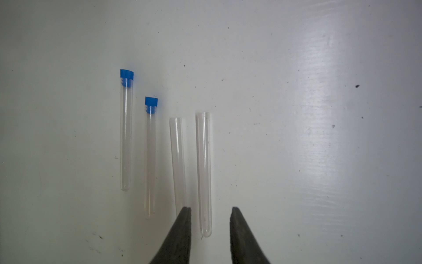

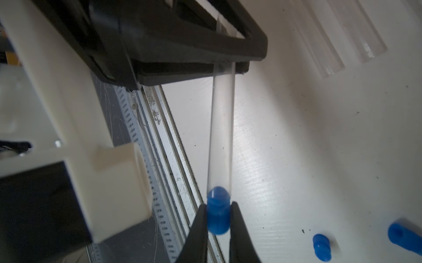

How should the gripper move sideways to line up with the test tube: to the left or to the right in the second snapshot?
right
